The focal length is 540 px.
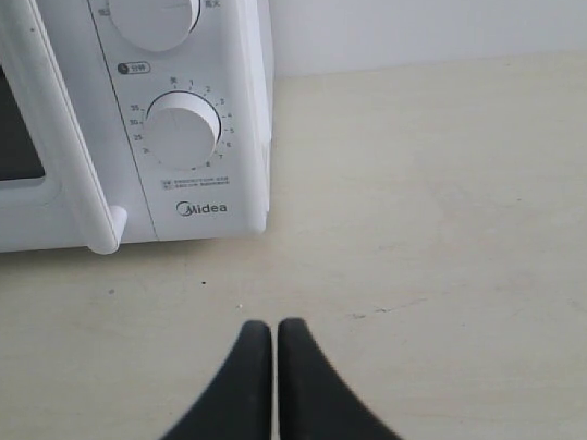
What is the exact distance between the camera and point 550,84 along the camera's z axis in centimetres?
60.8

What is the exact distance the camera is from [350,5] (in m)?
0.627

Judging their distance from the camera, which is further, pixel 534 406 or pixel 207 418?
pixel 534 406

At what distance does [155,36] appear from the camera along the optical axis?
0.289 m

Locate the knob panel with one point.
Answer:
(182, 131)

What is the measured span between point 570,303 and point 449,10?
1.348ft

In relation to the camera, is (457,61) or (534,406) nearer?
(534,406)

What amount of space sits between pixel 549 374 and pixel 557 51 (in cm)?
50.0

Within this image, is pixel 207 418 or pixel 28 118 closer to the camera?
pixel 207 418

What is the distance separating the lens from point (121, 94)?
32.2 cm

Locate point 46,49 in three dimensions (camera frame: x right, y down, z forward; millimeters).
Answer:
(-127, -88, 273)

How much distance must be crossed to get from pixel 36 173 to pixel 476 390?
0.317 meters

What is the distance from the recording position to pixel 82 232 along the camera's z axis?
0.351 metres

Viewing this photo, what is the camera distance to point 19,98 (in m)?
0.295

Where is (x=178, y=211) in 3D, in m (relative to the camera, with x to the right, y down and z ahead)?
(-0.082, -0.006, 0.379)

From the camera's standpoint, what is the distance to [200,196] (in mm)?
370

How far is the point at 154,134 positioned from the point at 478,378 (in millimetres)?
239

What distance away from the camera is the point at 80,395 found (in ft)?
1.047
